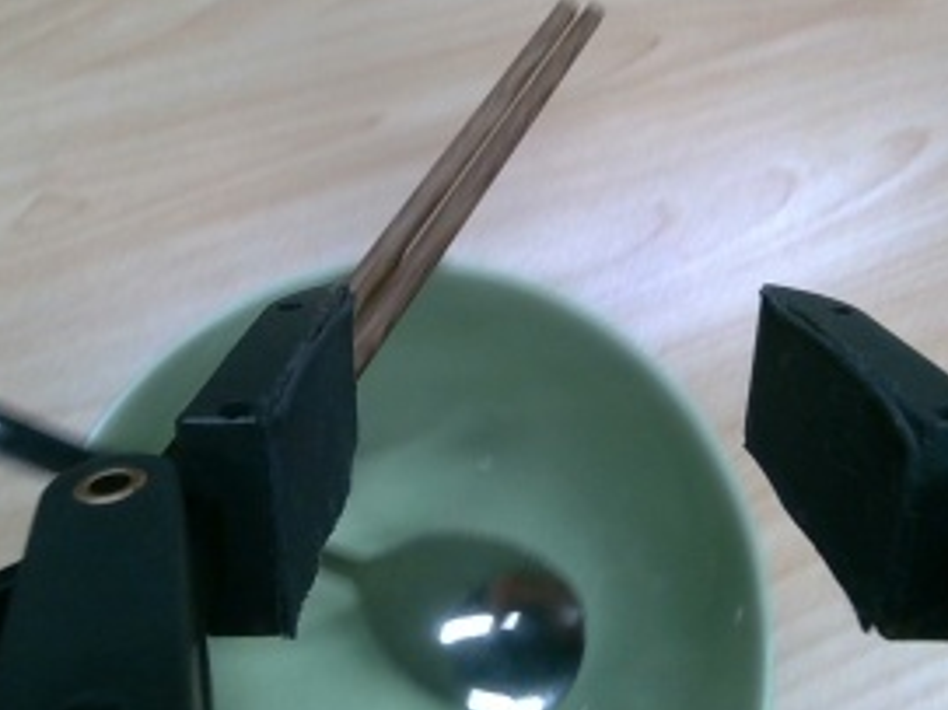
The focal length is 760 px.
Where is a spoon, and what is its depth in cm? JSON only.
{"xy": [470, 610], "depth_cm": 15.4}
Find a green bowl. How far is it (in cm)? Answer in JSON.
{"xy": [536, 445], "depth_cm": 17.2}
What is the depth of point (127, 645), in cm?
5.1
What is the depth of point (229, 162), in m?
0.233
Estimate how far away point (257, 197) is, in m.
0.228
